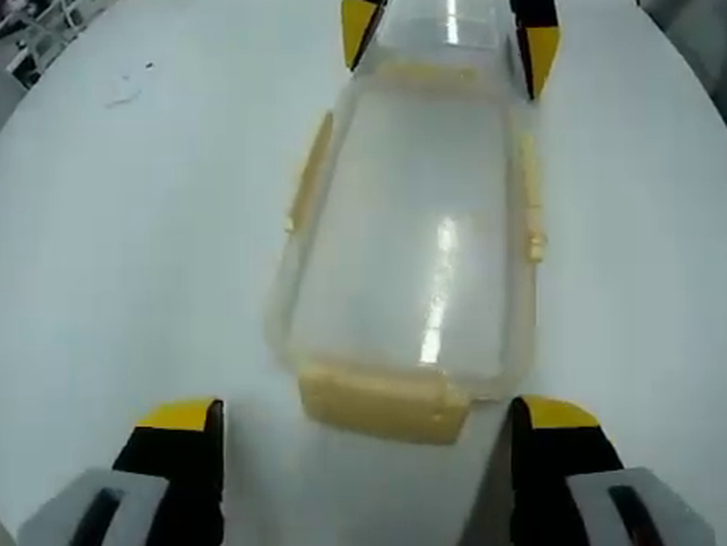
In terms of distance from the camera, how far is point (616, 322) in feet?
0.414

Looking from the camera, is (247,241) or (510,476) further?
(247,241)

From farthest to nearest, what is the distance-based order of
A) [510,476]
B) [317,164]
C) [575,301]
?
[317,164] → [575,301] → [510,476]

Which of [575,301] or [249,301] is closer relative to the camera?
[575,301]

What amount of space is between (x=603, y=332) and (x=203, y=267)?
19.6 centimetres

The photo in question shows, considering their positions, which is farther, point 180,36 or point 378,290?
point 180,36

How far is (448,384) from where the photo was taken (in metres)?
0.125

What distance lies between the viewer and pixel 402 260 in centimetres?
15.3

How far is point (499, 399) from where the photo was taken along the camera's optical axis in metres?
0.125

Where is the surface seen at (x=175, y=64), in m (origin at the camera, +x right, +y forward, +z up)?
(-0.195, 0.264, 0.203)

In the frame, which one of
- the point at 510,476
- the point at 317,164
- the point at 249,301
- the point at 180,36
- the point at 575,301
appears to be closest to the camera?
the point at 510,476

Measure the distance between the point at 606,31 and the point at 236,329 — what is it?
395mm

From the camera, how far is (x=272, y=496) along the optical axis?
0.399 ft

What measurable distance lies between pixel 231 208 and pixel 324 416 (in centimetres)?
11.8

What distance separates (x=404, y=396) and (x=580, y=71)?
0.835ft

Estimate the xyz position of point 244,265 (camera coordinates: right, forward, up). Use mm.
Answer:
(-59, 164, 3)

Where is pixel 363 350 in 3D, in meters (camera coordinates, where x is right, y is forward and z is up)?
(0.000, 0.141, -0.032)

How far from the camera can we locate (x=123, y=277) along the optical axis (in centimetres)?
17.3

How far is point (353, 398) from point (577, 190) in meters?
0.149

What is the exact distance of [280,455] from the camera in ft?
0.421

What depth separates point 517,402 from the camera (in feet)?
0.347

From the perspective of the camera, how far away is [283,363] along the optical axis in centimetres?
14.3

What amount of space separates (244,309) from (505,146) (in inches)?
6.26
